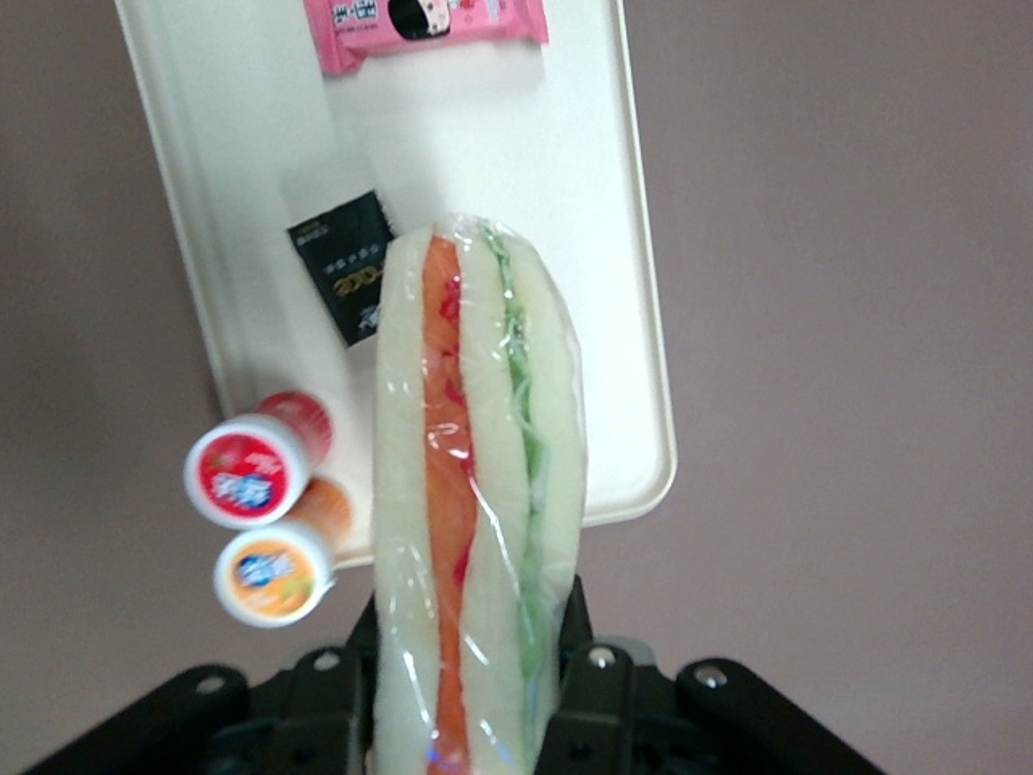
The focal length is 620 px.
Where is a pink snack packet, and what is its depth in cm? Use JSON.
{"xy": [352, 31], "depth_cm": 31.0}
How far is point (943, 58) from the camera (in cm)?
36.3
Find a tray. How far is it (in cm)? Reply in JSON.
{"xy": [514, 133], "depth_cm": 35.6}
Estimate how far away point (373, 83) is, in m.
0.346
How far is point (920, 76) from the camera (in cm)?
36.4
